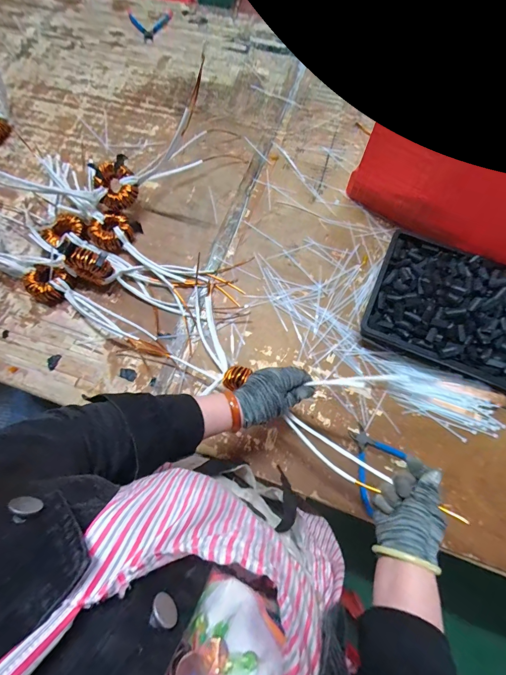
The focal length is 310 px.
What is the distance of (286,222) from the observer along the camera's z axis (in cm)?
72.7

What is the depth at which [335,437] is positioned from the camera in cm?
58.9

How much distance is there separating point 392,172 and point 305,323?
1.165ft

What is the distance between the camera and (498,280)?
0.566 metres

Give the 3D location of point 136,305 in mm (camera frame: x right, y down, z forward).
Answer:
(-249, -68, 664)

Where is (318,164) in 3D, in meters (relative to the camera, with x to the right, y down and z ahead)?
(0.163, -0.432, 0.774)

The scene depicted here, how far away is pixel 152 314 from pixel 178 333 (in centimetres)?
7.1

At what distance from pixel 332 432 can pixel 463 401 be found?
0.256 m

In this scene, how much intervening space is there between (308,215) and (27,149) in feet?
2.448

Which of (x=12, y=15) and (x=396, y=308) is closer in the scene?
(x=396, y=308)

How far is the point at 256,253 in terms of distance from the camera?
705mm

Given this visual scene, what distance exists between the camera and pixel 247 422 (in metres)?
0.434

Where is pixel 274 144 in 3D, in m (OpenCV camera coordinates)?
(0.054, -0.491, 0.789)

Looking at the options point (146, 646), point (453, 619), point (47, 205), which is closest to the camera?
point (146, 646)

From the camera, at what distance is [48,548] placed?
168 millimetres

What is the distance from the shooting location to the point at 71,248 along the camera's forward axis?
0.623 m

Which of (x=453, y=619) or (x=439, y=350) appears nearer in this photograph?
(x=439, y=350)

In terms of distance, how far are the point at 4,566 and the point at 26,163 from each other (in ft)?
3.245

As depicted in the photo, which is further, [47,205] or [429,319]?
[47,205]

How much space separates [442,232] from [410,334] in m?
0.243

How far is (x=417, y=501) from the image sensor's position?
14.83 inches

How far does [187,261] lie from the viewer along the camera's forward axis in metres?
0.711

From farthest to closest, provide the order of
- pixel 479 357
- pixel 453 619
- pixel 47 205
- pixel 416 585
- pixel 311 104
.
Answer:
1. pixel 453 619
2. pixel 311 104
3. pixel 47 205
4. pixel 479 357
5. pixel 416 585
